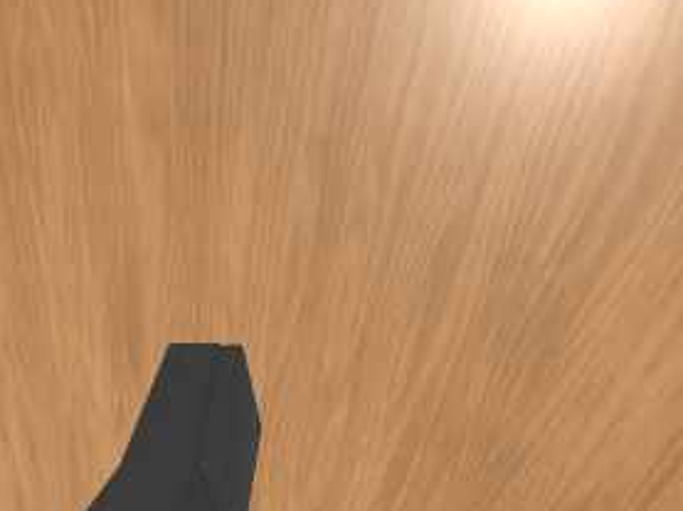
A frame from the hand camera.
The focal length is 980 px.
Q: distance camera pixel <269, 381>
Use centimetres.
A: About 36.2 cm.
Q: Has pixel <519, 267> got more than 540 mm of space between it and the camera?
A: no
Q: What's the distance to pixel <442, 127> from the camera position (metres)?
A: Its depth is about 0.247 m.
